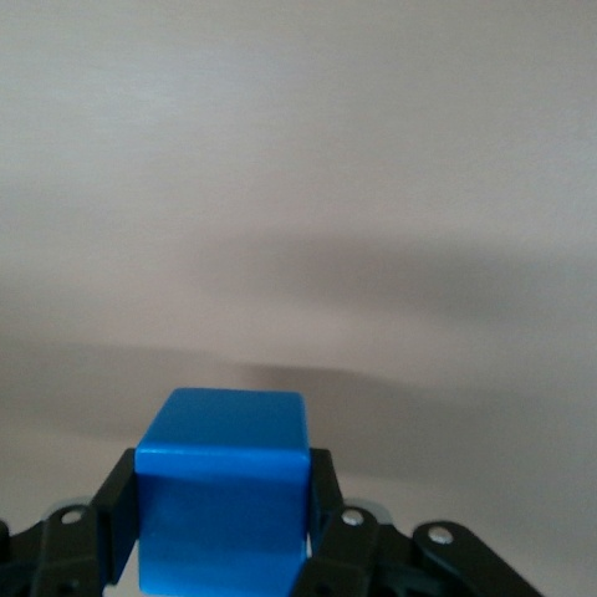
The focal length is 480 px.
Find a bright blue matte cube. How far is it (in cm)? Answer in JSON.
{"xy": [223, 499], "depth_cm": 13.4}
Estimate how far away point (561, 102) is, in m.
0.196
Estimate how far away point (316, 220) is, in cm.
21.6
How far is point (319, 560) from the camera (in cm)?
9.4
